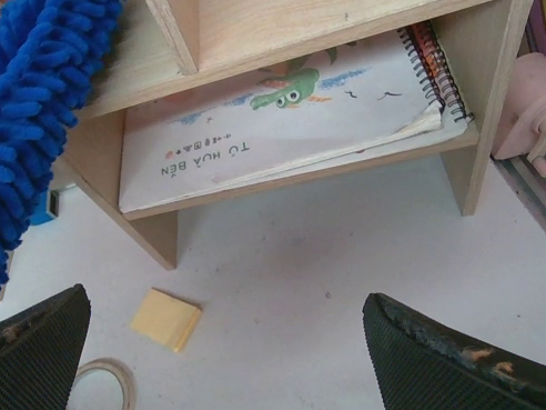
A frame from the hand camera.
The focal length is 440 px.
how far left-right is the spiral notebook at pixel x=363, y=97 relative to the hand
4.3 inches right
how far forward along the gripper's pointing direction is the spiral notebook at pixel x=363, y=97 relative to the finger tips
9.8 inches
